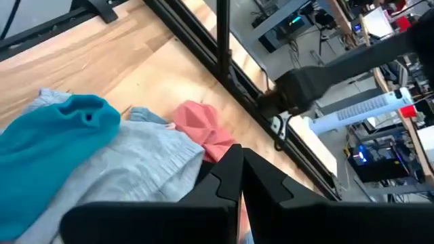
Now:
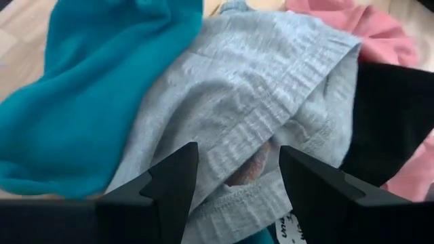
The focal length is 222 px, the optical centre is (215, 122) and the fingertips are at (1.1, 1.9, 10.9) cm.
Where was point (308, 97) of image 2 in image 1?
[169, 179]
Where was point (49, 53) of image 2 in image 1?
[7, 137]
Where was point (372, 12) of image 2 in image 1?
[217, 132]
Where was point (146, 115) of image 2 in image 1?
[72, 183]
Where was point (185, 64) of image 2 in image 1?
[103, 155]
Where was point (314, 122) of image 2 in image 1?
[171, 194]
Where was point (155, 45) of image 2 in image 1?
[85, 141]
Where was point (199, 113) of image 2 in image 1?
[108, 184]
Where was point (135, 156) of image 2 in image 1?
[58, 207]
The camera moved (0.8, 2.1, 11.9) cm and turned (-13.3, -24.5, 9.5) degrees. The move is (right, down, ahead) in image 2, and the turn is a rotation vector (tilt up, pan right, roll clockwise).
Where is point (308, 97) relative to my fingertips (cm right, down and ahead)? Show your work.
Same point in image 1: (169, 179)
Lens distortion: small
Without the rotation = (169, 179) rotated by (13.3, 24.5, -9.5) degrees = (271, 125)
Disparity in x = 271 - 308 = -37 px
Pixels from centre = 271 - 215 = 56 px
Depth = (focal length · move right - pixels from centre · move ahead) / disparity = (222 · 0.8 - 56 · 11.9) / (-37) = (177.6 - 666.4) / (-37) = -488.8 / (-37) = 13.2 cm
Right of the camera = (x - centre x) · depth / focal length = (308 - 215) · 13.2 / 222 = 5.5 cm
Down from the camera = (y - centre y) · depth / focal length = (97 - 122) · 13.2 / 222 = -1.5 cm
From the fingertips = (right, down, depth) - fingertips = (5.5, -1.5, 13.2) - (1.1, 1.9, 10.9) = (4.4, -3.4, 2.3) cm
Between the fingers? no
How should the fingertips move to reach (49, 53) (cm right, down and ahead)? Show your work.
Same point in image 1: (7, 137)
Lens distortion: small
Without the rotation = (7, 137) rotated by (13.3, 24.5, -9.5) degrees = (140, 107)
Disparity in x = 140 - 49 = 91 px
Pixels from centre = 140 - 215 = -75 px
Depth = (focal length · move right - pixels from centre · move ahead) / disparity = (222 · 0.8 - (-75) · 11.9) / 91 = (177.6 - (-892.5)) / 91 = 1070.1 / 91 = 11.8 cm
Right of the camera ≈ -9.0 cm
Down from the camera ≈ -3.7 cm
From the fingertips = (right, down, depth) - fingertips = (-9.0, -3.7, 11.8) - (1.1, 1.9, 10.9) = (-10.1, -5.6, 0.9) cm
Between the fingers? no
